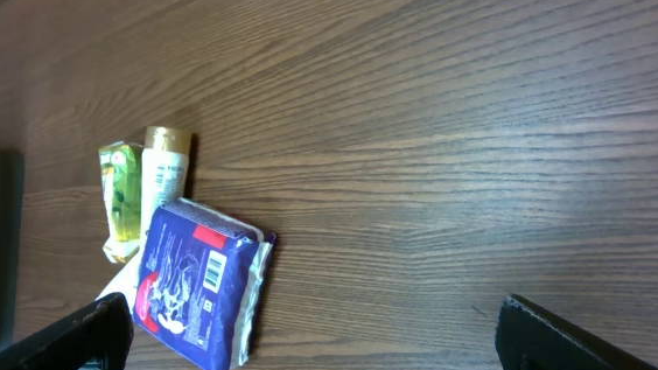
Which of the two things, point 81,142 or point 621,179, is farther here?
point 81,142

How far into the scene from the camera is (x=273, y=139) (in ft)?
1.218

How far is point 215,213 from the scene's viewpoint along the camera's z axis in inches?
14.57

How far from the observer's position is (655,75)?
0.242 m

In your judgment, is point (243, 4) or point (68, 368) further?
point (243, 4)

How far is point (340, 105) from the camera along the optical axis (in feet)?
1.116

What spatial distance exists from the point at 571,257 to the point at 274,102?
27.7 centimetres

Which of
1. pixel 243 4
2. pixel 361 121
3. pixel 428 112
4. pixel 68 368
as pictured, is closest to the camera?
pixel 68 368

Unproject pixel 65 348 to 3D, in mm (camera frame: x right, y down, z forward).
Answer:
(-50, 31, 70)

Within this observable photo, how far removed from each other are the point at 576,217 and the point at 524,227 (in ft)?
0.104

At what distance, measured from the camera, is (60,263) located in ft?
1.758

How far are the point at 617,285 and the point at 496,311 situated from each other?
0.074m

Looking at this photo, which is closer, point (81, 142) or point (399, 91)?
point (399, 91)

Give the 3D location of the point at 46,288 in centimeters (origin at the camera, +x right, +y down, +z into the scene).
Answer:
(-42.6, 15.7, 54.9)

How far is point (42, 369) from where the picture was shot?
0.064m

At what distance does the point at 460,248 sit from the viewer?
0.288 meters

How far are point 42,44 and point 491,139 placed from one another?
0.706 metres

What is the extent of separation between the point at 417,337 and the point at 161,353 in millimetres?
300

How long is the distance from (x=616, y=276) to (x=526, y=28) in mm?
177

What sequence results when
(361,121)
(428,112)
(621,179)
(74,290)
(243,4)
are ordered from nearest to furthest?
(621,179) < (428,112) < (361,121) < (243,4) < (74,290)

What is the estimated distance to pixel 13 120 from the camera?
0.631 meters

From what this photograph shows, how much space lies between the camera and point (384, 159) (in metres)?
0.319

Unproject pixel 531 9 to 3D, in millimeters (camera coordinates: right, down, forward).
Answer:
(146, -126, 275)
